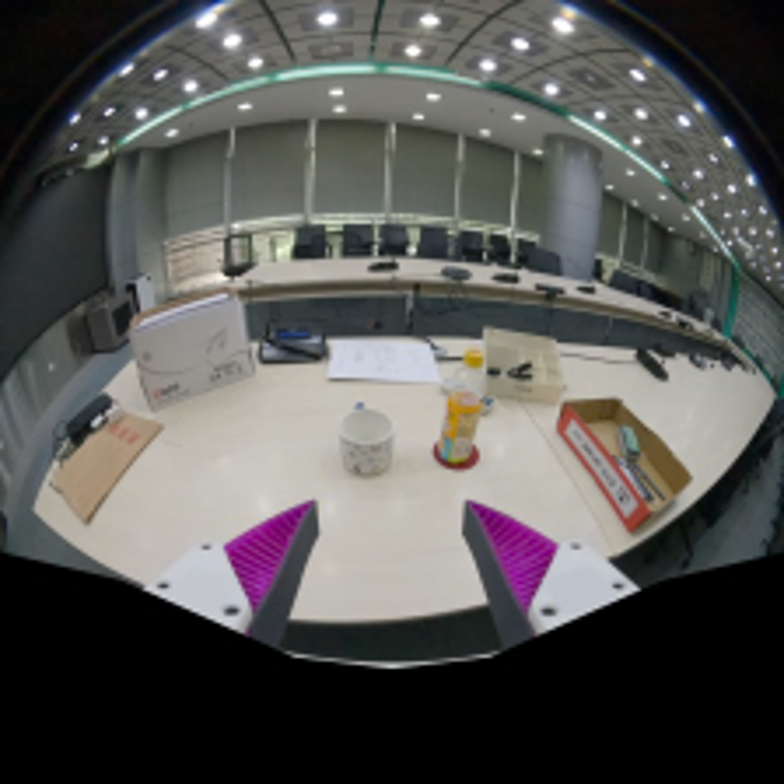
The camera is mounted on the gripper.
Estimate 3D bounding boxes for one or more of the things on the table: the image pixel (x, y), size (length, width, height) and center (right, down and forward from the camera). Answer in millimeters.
- white patterned mug: [365, 435], [99, 89, 80], [-45, 90, 529] mm

